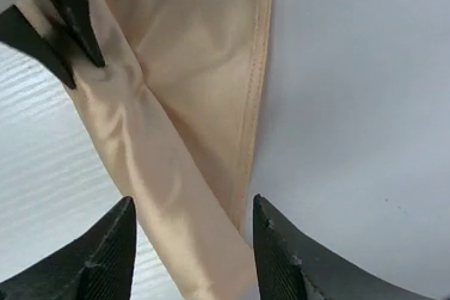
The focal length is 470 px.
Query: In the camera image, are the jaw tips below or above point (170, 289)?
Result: Above
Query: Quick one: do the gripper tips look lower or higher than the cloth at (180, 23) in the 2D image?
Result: Lower
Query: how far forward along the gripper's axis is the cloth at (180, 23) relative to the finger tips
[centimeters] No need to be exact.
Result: 14
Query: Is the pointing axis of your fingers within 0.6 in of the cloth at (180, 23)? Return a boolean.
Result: False
